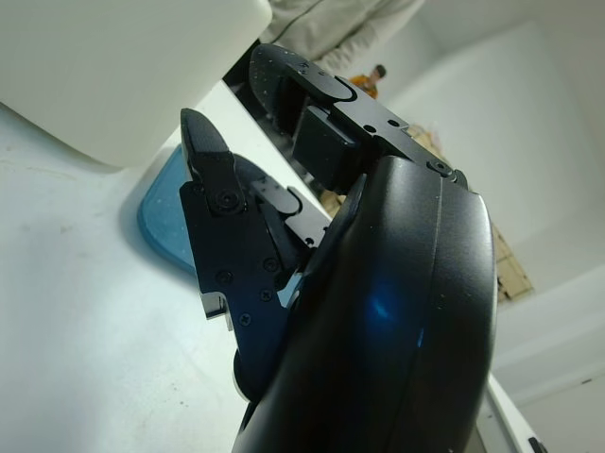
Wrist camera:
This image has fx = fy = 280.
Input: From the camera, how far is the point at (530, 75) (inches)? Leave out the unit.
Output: 113.1
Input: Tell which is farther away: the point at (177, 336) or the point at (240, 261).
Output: point at (177, 336)
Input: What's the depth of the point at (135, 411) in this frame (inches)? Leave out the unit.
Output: 5.9
